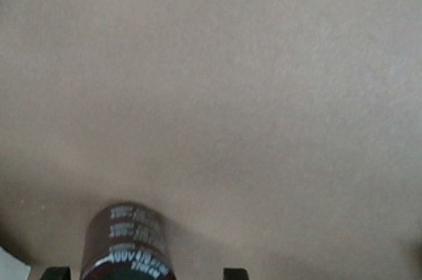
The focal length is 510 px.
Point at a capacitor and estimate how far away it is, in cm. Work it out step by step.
Location: (130, 274)
Endpoints: (81, 265), (176, 279)
Size in pixels = √((176 − 81)² + (279 − 265)²) = 96 px
Actual size ≈ 2.7 cm
Distance = focal length × actual size ÷ size in pixels = 510 × 2.7 ÷ 96 = 14.3 cm
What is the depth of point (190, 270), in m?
0.192
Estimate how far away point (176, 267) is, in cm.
19.1
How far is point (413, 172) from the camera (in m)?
0.195
